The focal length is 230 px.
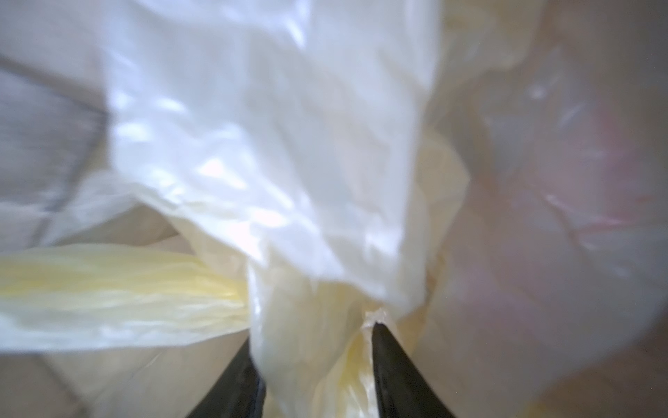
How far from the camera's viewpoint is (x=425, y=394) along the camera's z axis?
0.197 ft

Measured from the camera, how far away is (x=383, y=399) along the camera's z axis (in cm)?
7.9

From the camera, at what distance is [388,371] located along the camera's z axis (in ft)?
0.24

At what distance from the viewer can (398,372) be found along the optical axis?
68 mm
